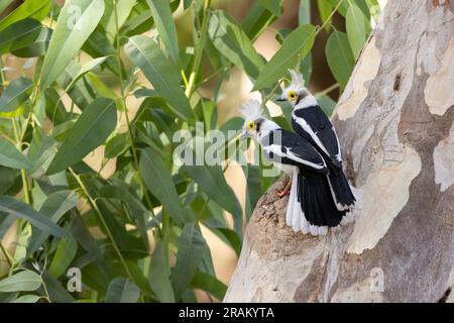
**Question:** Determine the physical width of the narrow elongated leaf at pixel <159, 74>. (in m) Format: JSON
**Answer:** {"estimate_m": 0.04}

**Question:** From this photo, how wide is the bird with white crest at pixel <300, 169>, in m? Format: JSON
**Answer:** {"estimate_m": 0.07}

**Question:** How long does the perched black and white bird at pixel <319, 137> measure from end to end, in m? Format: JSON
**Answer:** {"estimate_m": 0.20}

